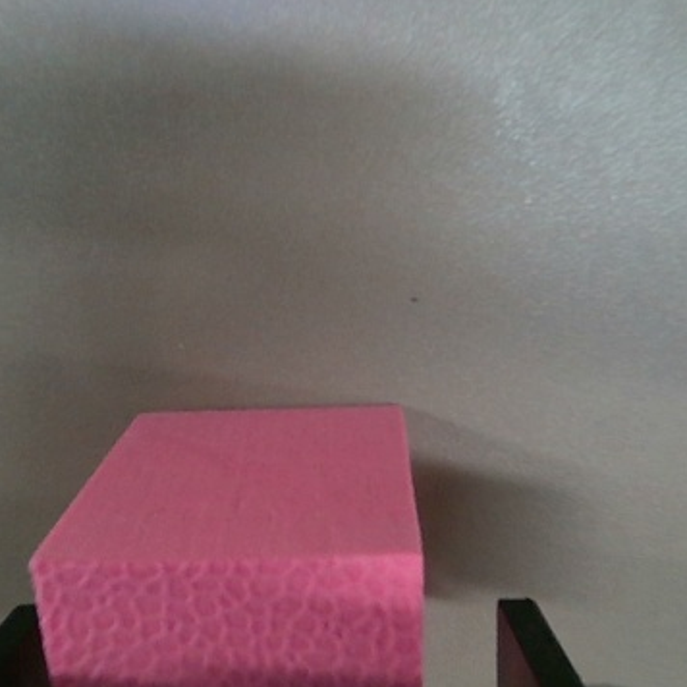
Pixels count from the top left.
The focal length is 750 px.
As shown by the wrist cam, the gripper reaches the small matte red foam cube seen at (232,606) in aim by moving up.
